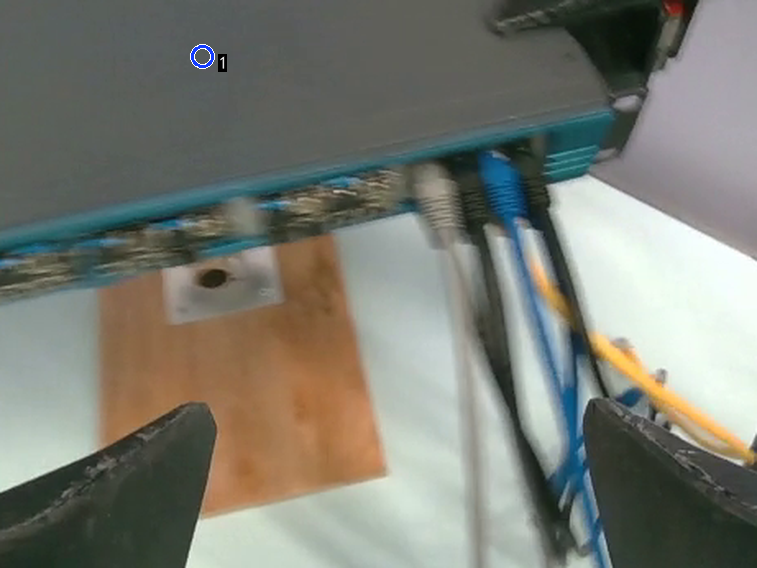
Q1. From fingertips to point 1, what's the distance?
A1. approximately 21.4 centimetres

